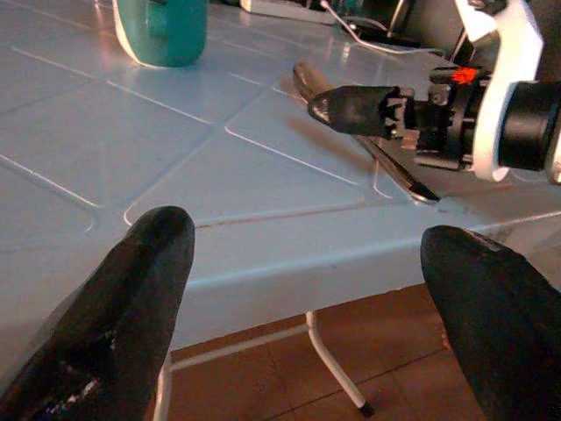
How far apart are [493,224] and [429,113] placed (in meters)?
0.077

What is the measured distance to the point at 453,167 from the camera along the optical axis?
0.665 ft

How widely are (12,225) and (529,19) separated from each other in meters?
0.260

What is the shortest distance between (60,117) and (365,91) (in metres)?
0.188

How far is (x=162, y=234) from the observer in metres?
0.082

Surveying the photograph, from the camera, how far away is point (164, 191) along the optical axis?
0.174m

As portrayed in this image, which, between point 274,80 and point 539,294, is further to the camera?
point 274,80

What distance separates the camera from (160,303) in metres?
0.076

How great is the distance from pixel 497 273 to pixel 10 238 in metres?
0.159

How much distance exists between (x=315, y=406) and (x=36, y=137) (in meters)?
0.841

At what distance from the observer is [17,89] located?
23.3 centimetres

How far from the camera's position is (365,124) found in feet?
0.742

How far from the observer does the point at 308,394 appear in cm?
84.6

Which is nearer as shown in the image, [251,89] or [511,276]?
[511,276]

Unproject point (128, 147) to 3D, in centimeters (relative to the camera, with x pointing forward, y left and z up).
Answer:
(20.0, 8.9, 3.4)

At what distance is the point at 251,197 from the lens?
0.186m

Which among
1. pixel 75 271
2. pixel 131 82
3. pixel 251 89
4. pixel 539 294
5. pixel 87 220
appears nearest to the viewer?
pixel 539 294

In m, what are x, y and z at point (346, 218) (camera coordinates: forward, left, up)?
(0.189, -0.033, -0.006)

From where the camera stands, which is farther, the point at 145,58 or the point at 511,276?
the point at 145,58

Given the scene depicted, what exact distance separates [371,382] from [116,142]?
2.912 ft

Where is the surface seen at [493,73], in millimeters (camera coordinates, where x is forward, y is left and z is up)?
(186, -110, 71)

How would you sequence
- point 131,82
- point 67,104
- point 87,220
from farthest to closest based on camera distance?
point 131,82 > point 67,104 > point 87,220

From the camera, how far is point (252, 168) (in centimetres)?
20.8
